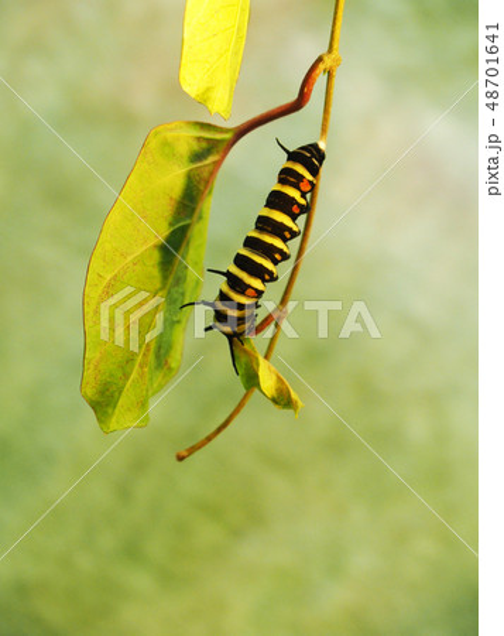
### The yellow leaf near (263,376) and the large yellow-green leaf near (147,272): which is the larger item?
large yellow-green leaf

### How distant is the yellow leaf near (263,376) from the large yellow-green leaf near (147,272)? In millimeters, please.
30

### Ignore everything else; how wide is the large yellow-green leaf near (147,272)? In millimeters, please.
19

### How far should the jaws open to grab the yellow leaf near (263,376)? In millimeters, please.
6

